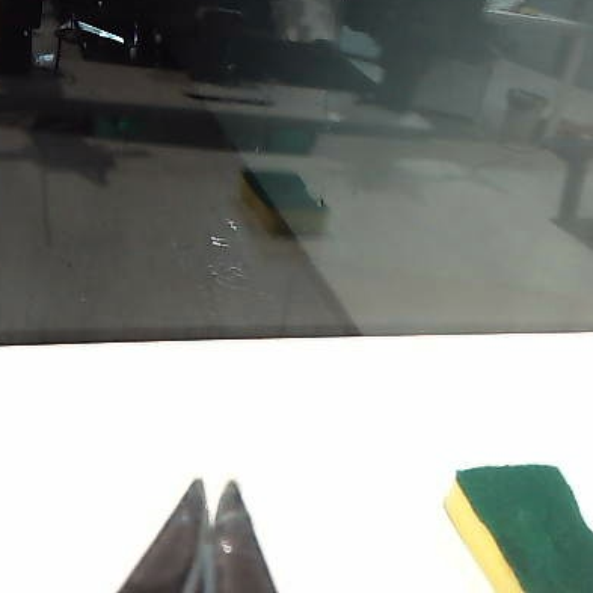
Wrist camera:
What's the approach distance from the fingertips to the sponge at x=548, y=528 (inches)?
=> 7.1in in the pointing direction.
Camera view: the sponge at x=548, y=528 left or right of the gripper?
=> The answer is right.
